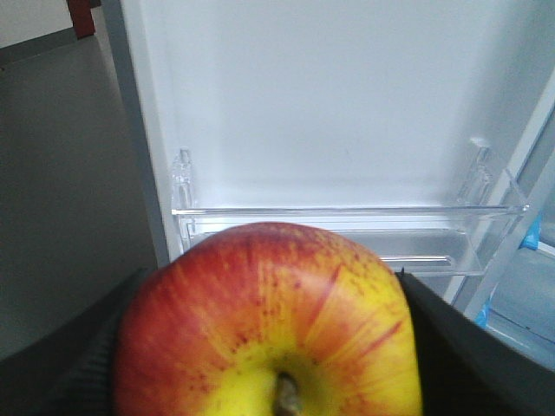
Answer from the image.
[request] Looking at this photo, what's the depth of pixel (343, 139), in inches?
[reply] 15.6 inches from the camera.
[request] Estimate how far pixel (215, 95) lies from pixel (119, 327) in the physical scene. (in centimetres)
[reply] approx 29.1 centimetres
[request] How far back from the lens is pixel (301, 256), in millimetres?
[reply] Close to 89 millimetres.
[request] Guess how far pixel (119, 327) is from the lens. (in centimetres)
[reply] It's about 8.8 centimetres away.
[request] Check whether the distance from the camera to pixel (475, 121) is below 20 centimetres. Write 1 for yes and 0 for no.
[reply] 0
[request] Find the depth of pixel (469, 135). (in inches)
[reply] Its depth is about 15.8 inches.
